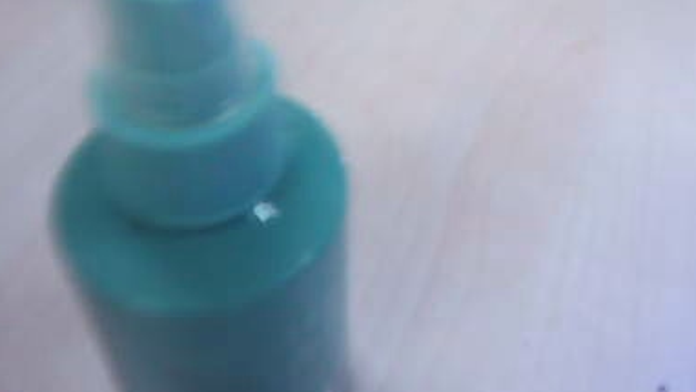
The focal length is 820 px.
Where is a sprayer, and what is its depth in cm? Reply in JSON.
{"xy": [212, 301], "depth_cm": 11.5}
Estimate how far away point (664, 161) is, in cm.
23.4
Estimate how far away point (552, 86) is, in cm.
25.3
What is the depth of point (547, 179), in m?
0.226
